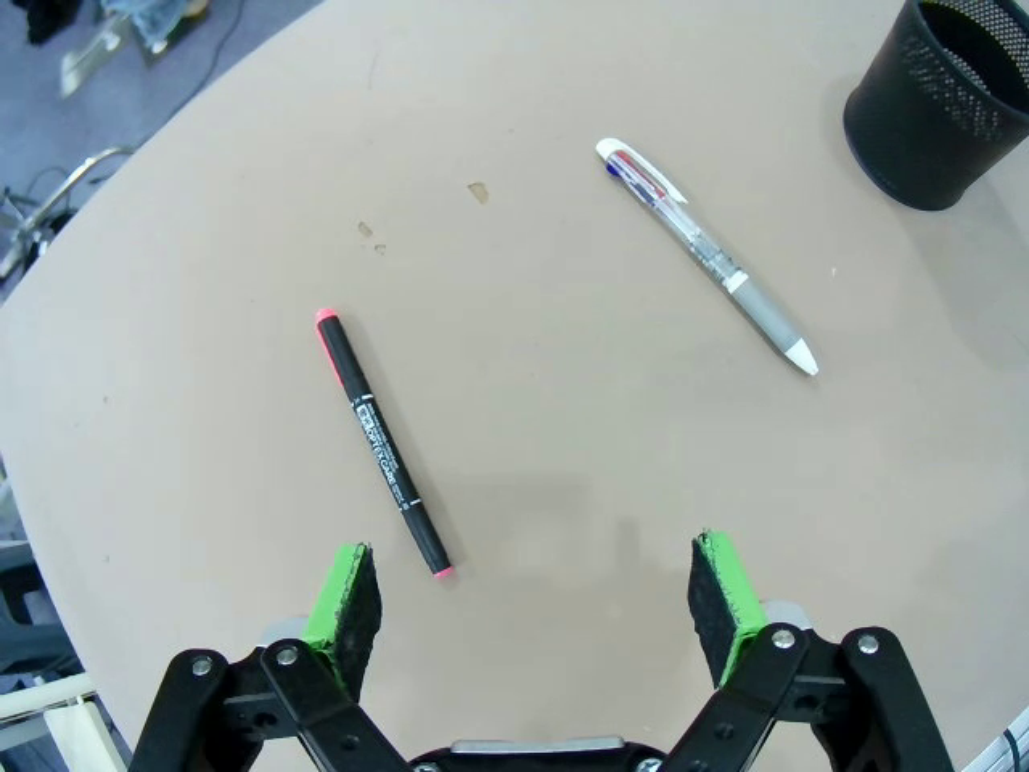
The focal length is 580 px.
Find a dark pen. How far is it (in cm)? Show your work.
Pixel: (383, 446)
Edge pixels: (321, 312), (442, 575)
Span in pixels = √((442 - 321)² + (575 - 312)²) = 289 px
Physical span ≈ 13.1 cm
Depth = focal length × physical span / span in pixels = 580 × 13.1 / 289 = 26.3 cm
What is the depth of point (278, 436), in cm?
26.6
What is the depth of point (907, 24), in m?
0.152
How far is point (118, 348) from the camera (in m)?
0.288
